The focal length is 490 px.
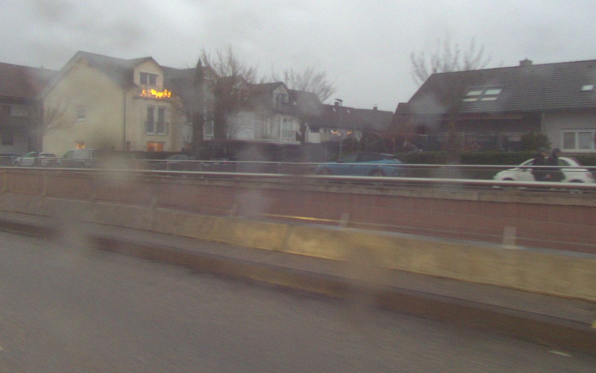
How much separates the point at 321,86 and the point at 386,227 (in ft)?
24.7

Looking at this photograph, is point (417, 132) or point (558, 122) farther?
point (417, 132)

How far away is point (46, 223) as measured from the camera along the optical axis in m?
9.84

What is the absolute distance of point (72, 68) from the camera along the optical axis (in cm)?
3973

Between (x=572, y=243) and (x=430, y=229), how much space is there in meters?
3.55

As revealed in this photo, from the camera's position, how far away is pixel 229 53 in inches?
1410

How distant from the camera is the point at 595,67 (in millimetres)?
33020

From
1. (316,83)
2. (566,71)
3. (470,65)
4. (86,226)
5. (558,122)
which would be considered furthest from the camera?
(566,71)

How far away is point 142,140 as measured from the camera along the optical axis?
37705mm

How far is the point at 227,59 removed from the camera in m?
38.6

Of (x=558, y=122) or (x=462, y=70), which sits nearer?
(x=462, y=70)

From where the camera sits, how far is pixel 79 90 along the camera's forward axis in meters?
39.3

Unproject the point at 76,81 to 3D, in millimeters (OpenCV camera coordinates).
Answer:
(-18525, -8454, 39594)

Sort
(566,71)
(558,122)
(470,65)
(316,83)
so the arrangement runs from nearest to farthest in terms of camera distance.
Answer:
(470,65), (316,83), (558,122), (566,71)

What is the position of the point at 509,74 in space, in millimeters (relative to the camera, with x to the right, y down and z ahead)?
(15761, -8088, 36268)

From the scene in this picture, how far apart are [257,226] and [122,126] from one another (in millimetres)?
23353

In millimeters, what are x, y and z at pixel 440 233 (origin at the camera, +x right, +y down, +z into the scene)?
(4019, 1261, 14135)

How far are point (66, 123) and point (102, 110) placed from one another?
4555 millimetres

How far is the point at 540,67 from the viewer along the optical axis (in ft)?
117

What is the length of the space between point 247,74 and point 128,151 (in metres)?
11.2

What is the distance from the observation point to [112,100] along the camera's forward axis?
37.5 metres

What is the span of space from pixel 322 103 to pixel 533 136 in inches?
680

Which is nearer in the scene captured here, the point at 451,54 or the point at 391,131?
the point at 451,54
